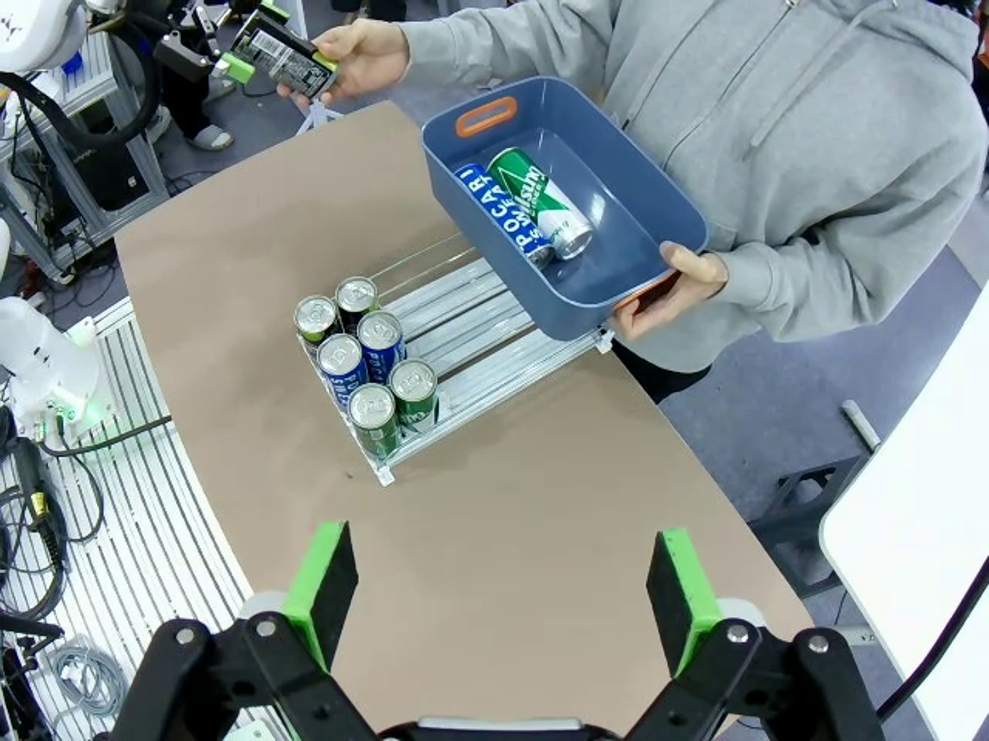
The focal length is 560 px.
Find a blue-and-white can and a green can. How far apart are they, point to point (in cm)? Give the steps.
Blue-and-white can: at (492, 196), depth ≈ 55.7 cm
Green can: at (413, 378), depth ≈ 60.7 cm
Offset across the image ≈ 20.8 cm
Depth offset = 60.7 − 55.7 = 5.0 cm
Total distance = √(offset across the image² + depth offset²) = √(20.8² + 5.0²) = 21.4 cm
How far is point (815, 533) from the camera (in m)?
1.337
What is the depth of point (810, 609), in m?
1.559
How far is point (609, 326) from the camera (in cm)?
57.5
